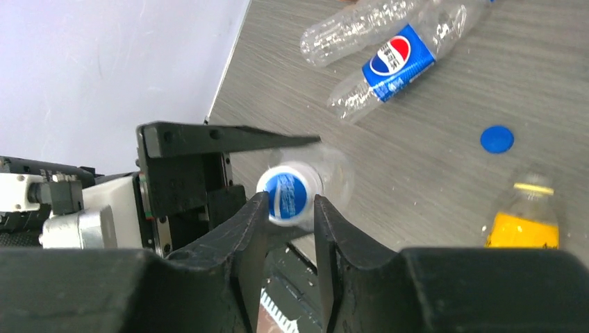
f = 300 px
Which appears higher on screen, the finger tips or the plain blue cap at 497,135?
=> the plain blue cap at 497,135
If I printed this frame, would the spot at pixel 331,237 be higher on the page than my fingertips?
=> no
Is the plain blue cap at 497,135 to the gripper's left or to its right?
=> right
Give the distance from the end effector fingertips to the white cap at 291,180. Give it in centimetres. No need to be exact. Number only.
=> 1
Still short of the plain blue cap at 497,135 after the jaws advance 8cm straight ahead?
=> yes
